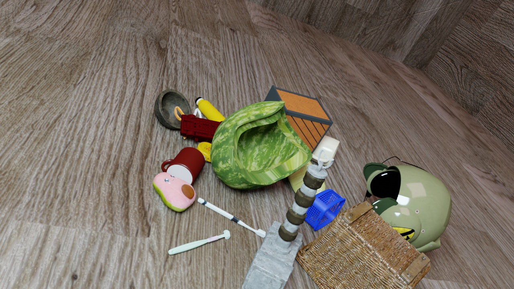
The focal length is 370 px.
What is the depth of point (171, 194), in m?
0.83
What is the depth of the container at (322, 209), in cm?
100.8
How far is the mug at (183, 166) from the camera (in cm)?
92.7
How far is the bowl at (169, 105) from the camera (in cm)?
108.7
